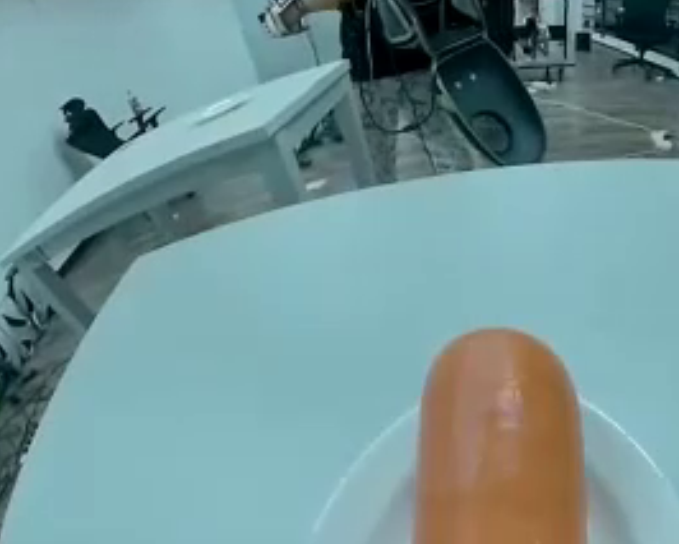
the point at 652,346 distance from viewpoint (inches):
5.0
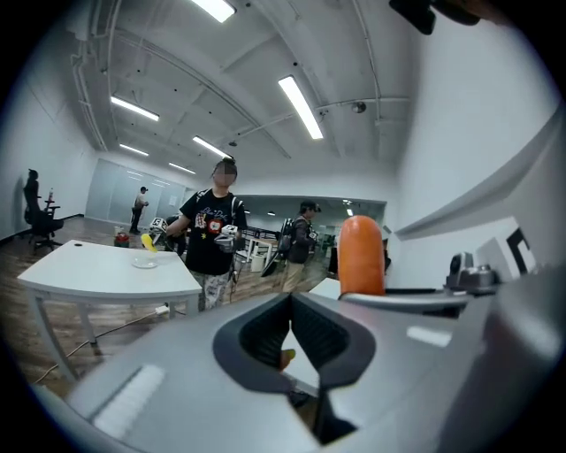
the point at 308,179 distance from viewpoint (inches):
127.2
